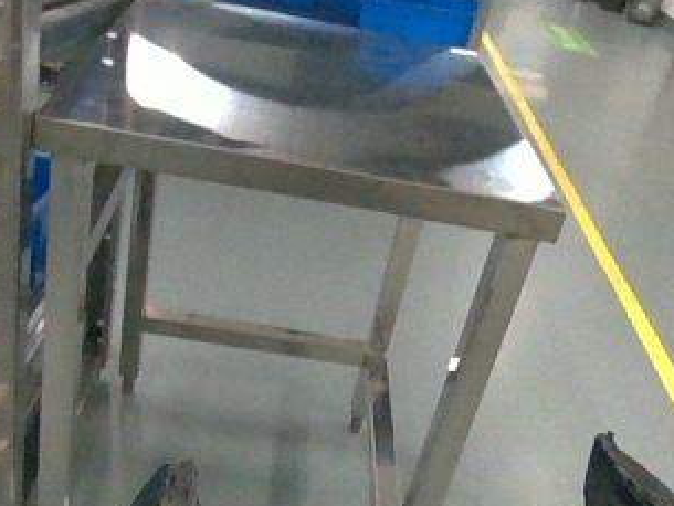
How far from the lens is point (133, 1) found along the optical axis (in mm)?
1386

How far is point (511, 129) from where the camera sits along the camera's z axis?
113.9 cm

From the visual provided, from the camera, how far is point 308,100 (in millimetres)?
1085

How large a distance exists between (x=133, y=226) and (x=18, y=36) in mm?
785

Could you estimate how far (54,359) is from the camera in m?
1.009

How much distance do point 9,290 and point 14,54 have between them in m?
0.253

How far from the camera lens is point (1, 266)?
2.976ft

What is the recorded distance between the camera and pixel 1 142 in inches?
33.20

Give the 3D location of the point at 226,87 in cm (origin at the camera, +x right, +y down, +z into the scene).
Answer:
(-13.2, -19.7, 107.6)

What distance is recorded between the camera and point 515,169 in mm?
1009

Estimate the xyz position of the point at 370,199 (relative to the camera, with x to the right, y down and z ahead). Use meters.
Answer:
(0.033, -0.053, 0.912)

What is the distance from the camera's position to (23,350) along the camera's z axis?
99.0cm
